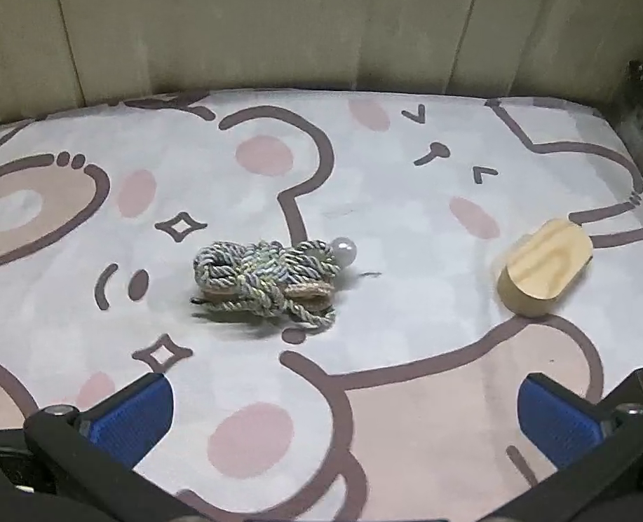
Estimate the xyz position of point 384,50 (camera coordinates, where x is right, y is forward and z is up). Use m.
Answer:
(0.055, 0.438, 0.187)

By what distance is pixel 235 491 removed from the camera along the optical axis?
0.257 meters

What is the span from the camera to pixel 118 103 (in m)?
0.434

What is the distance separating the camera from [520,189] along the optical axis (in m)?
0.414

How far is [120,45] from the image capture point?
39.6cm

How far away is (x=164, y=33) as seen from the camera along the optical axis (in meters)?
0.395

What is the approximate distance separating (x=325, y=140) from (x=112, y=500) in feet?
1.257

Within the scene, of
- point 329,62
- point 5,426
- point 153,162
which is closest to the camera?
point 5,426

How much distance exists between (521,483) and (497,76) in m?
0.378

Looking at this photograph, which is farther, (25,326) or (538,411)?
(25,326)

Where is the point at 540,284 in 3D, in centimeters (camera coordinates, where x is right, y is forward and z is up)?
(14.7, 33.0, -1.6)

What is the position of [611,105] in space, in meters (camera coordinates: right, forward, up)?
(0.319, 0.496, 0.173)

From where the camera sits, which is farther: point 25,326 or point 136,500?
point 25,326

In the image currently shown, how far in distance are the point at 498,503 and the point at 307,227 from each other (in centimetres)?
22.3

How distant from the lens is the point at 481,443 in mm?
280

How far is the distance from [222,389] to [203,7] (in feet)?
0.967

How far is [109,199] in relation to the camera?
376mm

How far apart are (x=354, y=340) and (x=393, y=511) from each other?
0.108 m

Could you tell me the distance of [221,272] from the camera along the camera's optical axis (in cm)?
30.4

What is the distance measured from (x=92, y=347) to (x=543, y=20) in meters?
0.460

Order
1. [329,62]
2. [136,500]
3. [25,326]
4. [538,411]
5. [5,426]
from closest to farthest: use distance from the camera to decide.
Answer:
[136,500]
[538,411]
[5,426]
[25,326]
[329,62]

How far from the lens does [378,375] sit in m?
0.306

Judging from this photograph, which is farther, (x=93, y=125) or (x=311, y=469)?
(x=93, y=125)
